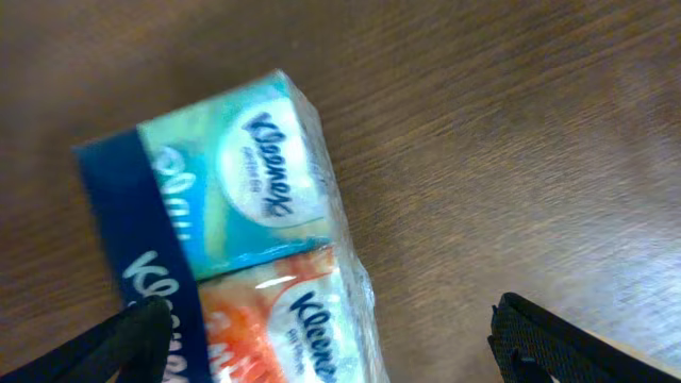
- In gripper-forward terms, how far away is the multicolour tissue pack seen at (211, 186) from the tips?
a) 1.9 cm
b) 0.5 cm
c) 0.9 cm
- a
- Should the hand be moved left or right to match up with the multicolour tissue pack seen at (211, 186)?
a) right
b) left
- b
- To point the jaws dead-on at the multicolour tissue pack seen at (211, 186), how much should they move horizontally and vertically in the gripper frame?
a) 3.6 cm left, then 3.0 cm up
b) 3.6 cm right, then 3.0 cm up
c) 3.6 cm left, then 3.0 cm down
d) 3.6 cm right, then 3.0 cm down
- a
